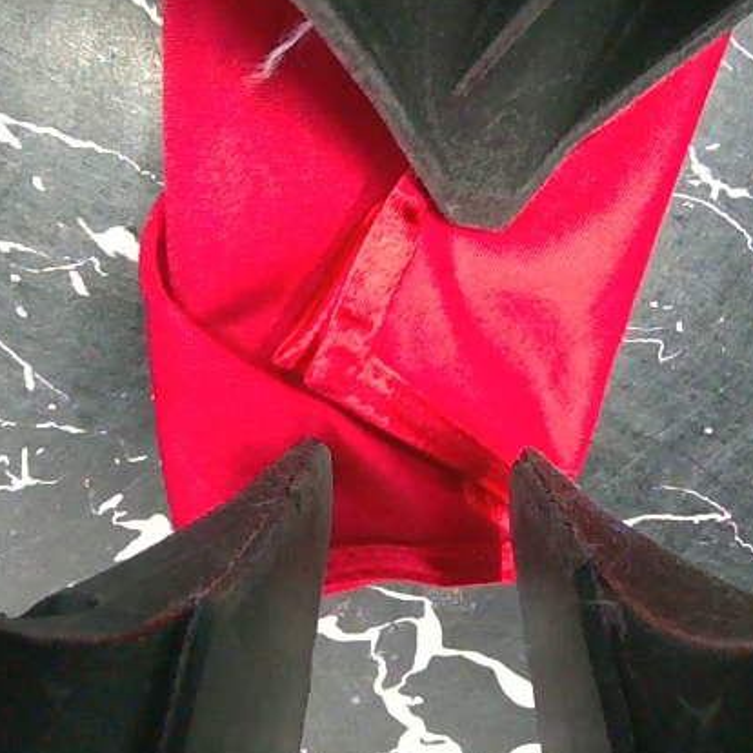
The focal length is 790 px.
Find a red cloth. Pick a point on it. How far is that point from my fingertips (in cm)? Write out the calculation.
Where the fingertips would meet: at (416, 459), depth ≈ 14.9 cm
Red cloth: at (388, 331), depth ≈ 15.6 cm
Ahead = object depth - fingertip depth = 15.6 - 14.9 = 0.7 cm
Right of the fingertips ≈ -0.6 cm
Down from the fingertips ≈ -2.4 cm
Distance = √(ahead² + right² + down²) = √(0.7² + (-0.6)² + (-2.4)²) = 2.6 cm
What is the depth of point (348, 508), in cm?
16.5
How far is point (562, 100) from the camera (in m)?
0.12
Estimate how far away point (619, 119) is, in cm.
15.8
